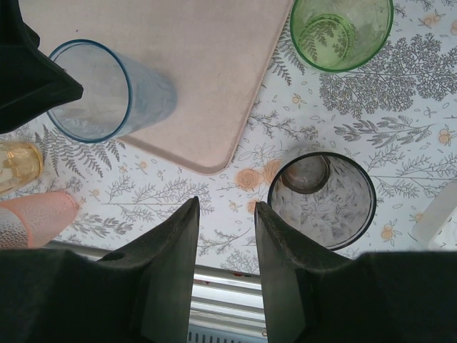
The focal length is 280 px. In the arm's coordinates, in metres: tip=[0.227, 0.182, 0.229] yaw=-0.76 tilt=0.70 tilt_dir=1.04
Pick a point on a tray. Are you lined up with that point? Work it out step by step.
Tray: at (208, 64)
Going straight down, the gripper lands at: (261, 154)
Gap right in the image ≈ -0.067 m
Gap up in the image ≈ 0.111 m
Image right, in the arm's axes = (cos(yaw), sin(yaw)) = (cos(-0.76), sin(-0.76)) = (0.725, -0.689)
Image up, in the arm's axes = (-sin(yaw), cos(yaw)) = (0.689, 0.725)
Move = gap right × image right + gap up × image up = -0.067 × (0.725, -0.689) + 0.111 × (0.689, 0.725) = (0.028, 0.127) m
Goal = tip + move = (0.227, 0.182) + (0.028, 0.127) = (0.255, 0.309) m
Length of the move = √(0.028² + 0.127²) = 0.130 m
Lined up (within 0.02 m)? 0.130 ≥ 0.02, so no
